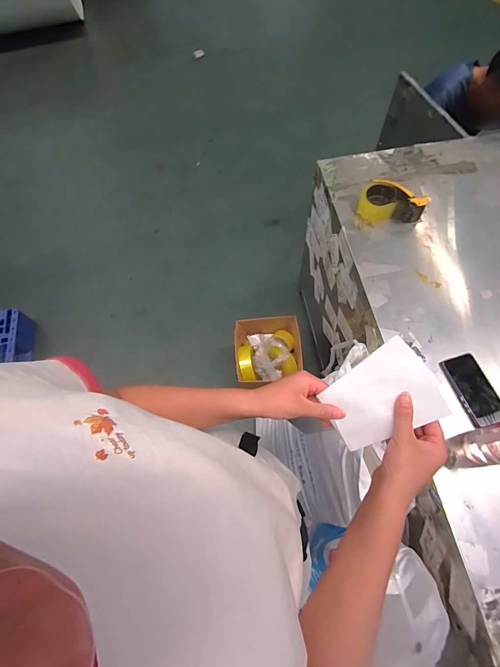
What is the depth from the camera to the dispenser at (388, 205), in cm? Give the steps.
Edge pixels: (357, 202), (429, 202)
Real size parallel to the image plane ≈ 21.0 cm
Apparent size = 429 - 357 = 72 px
Focal length ≈ 330 px
Depth = focal length · real size / apparent size = 330 · 21.0 / 72 = 96.2 cm
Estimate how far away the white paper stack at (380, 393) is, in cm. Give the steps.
Edge pixels: (337, 431), (431, 371)
Real size parallel to the image plane ≈ 14.3 cm
Apparent size = √((431 - 337)² + (431 - 371)²) = 112 px
Depth = focal length · real size / apparent size = 330 · 14.3 / 112 = 42.1 cm
